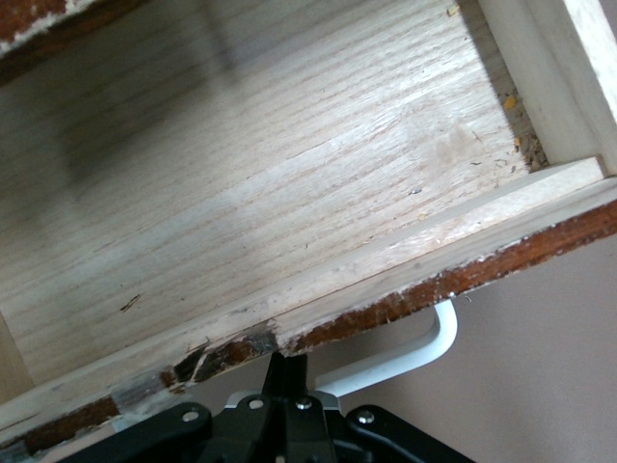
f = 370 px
<question>Can you tell how far point (x=529, y=183) is from the camera, in cm?</question>
<answer>13.9</answer>
<question>Checking: how far is point (x=482, y=313) from my camera right now, in cm?</question>
<answer>29.2</answer>
<question>In this image, which is closer: point (x=292, y=358) or point (x=236, y=291)?</question>
<answer>point (x=292, y=358)</answer>
<question>Who's farther from the camera here, point (x=248, y=331) or point (x=379, y=24)?</question>
<answer>point (x=379, y=24)</answer>
<question>Give me the range from the camera to point (x=191, y=338). Answer in cm.</question>
<answer>15.2</answer>
<question>How distant is point (x=292, y=358) from point (x=191, y=338), in cm?</question>
<answer>4.2</answer>
